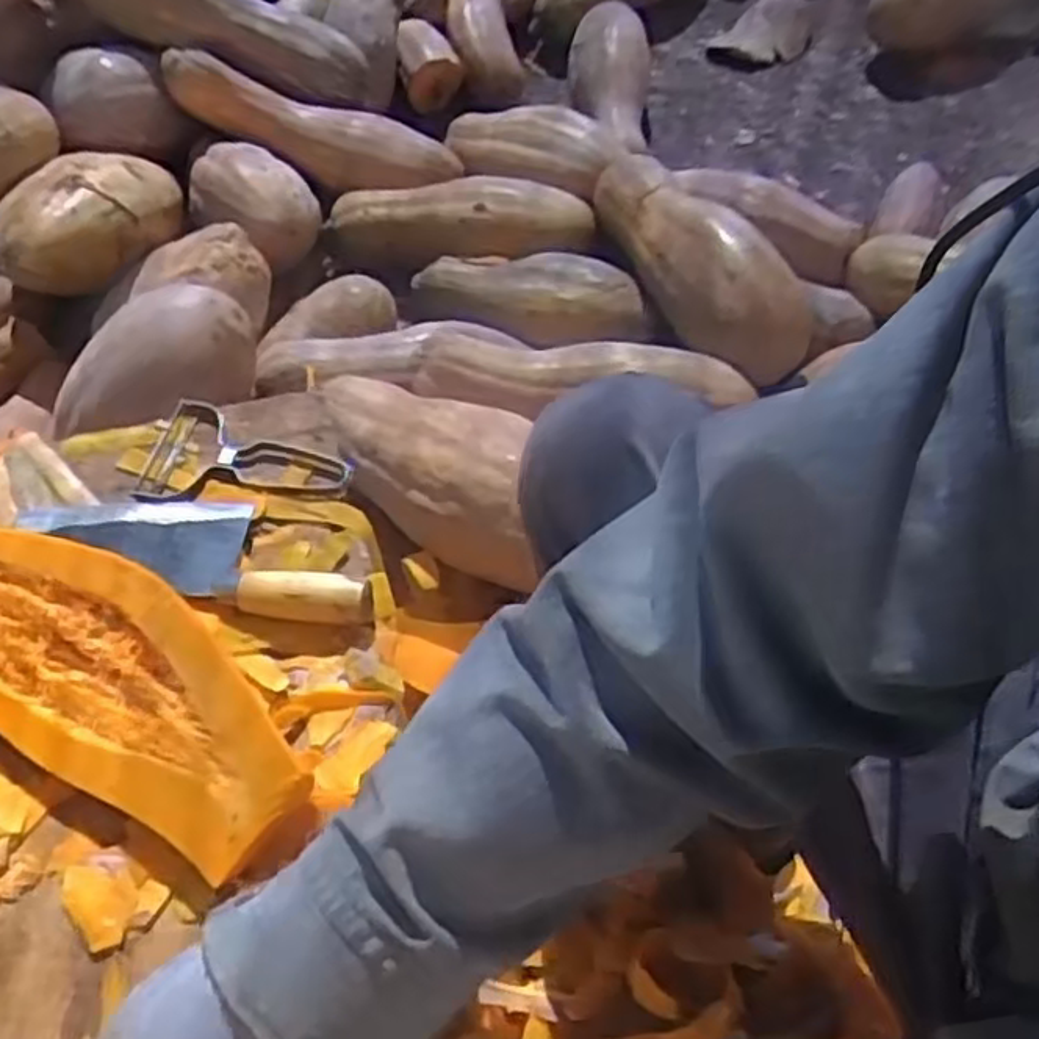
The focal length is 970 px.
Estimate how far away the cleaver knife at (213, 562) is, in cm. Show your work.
Edges: (16, 520), (371, 615)
Physical size parallel to the image plane ≈ 24.8 cm
Size in the image = √((371 − 16)² + (615 − 520)²) = 367 px
Distance = focal length × physical size ÷ size in the image = 970 × 24.8 ÷ 367 = 65.5 cm
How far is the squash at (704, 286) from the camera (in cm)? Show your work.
Edges: (619, 157), (790, 374)
Physical size parallel to the image plane ≈ 29.3 cm
Size in the image = √((790 − 619)² + (374 − 157)²) = 276 px
Distance = focal length × physical size ÷ size in the image = 970 × 29.3 ÷ 276 = 103.0 cm
